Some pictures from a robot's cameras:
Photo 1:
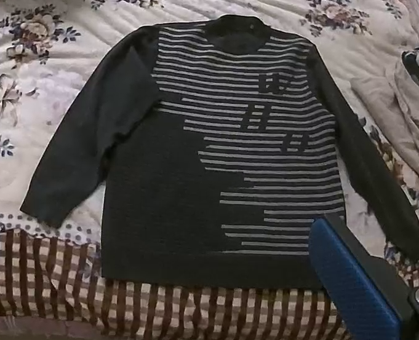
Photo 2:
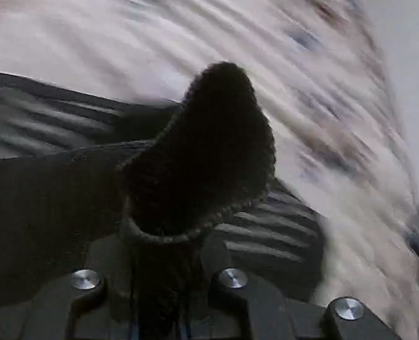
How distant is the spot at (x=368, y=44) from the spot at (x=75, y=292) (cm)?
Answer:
It comes to 98.7 cm.
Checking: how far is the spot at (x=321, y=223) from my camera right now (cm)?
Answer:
The depth is 48.8 cm.
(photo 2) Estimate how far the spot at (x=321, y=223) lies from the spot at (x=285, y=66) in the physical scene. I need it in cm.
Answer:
Roughly 25.2 cm.
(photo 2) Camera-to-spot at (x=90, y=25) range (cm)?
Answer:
About 36.6 cm.
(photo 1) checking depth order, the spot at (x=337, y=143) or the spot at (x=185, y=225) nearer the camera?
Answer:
Pretty sure it's the spot at (x=185, y=225).
